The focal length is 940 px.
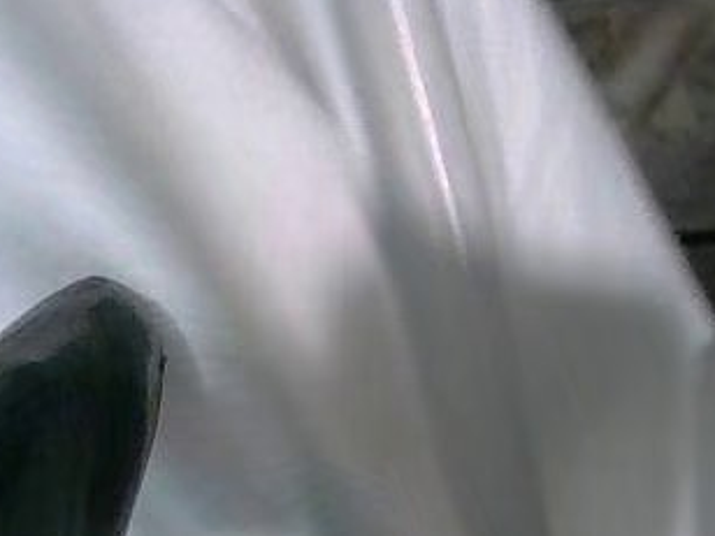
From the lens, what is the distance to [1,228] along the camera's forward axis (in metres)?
0.101

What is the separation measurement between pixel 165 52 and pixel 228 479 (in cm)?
5.0

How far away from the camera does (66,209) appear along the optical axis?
0.099 metres

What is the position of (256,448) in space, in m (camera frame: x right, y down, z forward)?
(-0.011, 0.020, 0.106)

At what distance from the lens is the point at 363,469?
118 millimetres

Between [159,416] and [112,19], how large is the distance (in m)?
0.045

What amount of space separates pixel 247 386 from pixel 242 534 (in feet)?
0.061

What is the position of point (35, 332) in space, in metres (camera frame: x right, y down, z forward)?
(-0.028, 0.006, 0.082)

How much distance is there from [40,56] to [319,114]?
3.5 centimetres

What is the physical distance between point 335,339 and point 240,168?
0.080 feet

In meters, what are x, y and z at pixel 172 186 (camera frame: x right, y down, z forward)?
(-0.020, -0.009, 0.103)

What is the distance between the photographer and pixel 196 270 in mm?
102

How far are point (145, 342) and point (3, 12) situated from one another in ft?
0.124

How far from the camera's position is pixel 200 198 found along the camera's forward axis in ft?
0.344

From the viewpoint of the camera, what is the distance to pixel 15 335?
3.27 inches

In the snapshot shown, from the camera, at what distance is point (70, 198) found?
99 mm

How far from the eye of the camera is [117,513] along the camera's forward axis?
88 mm

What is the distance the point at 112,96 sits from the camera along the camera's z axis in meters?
0.104
